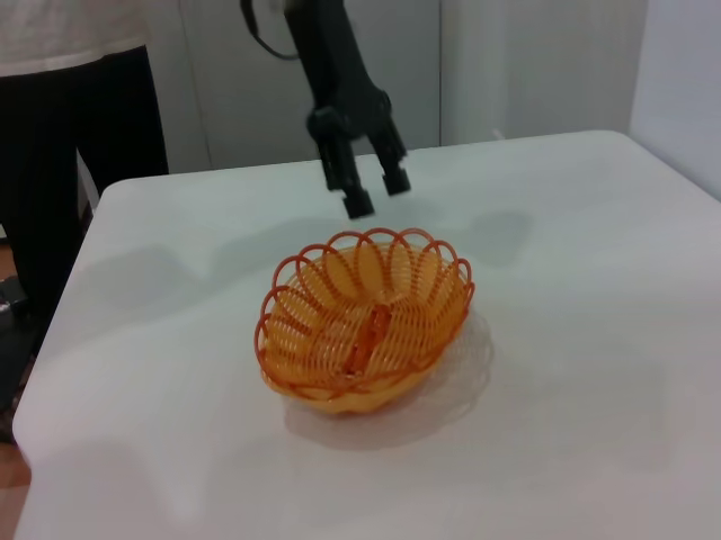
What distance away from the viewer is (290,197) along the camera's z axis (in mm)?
717

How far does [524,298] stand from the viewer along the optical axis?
0.548m

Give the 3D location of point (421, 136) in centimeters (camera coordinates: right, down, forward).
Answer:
(15.7, -39.6, 199.4)

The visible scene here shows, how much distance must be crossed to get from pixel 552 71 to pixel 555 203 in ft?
2.060

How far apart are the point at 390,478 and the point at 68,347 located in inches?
10.57

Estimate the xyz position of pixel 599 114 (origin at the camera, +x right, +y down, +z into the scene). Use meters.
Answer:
(0.372, -0.254, 1.104)

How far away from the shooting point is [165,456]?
41.5 centimetres

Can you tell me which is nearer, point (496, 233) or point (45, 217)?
point (496, 233)

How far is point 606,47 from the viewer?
3.421 ft

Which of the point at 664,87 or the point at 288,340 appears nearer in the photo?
the point at 288,340

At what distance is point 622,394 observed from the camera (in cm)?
45.2

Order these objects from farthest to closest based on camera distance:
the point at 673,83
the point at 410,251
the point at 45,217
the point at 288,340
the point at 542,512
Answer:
the point at 45,217 → the point at 673,83 → the point at 410,251 → the point at 288,340 → the point at 542,512

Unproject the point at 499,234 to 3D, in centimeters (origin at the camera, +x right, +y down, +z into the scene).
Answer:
(12.3, -3.5, 63.7)

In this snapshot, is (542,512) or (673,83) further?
(673,83)

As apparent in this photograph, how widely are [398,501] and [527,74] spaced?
1.118 meters

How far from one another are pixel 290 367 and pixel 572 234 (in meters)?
0.325

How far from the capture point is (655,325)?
51.3cm

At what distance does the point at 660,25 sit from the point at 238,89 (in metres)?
1.302

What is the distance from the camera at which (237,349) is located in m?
0.502

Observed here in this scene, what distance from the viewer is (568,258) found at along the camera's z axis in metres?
0.599

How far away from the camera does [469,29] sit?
5.249ft

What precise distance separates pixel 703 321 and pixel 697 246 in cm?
11.7

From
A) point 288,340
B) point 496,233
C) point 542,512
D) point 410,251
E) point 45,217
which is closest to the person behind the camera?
point 542,512
